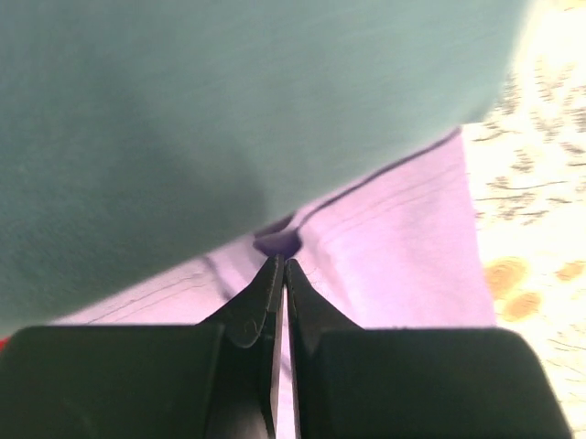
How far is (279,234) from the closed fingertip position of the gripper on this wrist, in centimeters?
2.3

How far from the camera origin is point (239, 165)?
61mm

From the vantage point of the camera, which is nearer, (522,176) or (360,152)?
(360,152)

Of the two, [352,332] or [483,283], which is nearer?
[352,332]

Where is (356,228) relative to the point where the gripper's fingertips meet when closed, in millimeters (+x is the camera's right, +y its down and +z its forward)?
(36, -15, 28)

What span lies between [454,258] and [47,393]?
20.5 centimetres

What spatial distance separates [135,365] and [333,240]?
152 mm

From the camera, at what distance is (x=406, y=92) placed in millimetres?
60

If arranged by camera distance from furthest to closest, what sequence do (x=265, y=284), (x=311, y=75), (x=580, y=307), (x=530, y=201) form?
(x=580, y=307)
(x=530, y=201)
(x=265, y=284)
(x=311, y=75)

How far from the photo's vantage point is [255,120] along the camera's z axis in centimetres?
5.7

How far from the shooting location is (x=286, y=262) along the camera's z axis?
0.14 meters

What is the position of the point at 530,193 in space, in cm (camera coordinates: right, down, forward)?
(13.1, -1.6, 19.0)

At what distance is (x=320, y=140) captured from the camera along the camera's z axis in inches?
2.45

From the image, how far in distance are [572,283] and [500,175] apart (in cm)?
12.2

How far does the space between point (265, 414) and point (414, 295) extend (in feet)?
0.53

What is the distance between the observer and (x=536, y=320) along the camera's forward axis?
25.5 cm

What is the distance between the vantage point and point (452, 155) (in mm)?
167

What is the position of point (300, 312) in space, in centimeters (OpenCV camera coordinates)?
(0.4, 2.2, 8.8)

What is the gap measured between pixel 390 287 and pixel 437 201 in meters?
0.06

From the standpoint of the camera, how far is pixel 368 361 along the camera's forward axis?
0.103ft

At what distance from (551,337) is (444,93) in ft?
0.96

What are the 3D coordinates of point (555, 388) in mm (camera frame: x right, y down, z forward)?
(240, 147, 316)

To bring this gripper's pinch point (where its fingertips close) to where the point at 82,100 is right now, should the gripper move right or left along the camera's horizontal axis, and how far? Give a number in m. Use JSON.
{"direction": "left", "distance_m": 0.026}

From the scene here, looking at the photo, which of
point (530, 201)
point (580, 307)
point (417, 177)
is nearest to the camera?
point (417, 177)

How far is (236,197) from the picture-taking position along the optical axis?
65 mm

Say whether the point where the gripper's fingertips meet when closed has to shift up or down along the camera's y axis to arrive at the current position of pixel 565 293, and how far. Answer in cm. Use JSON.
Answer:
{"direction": "down", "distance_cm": 3.0}

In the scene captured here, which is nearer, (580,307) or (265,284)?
(265,284)
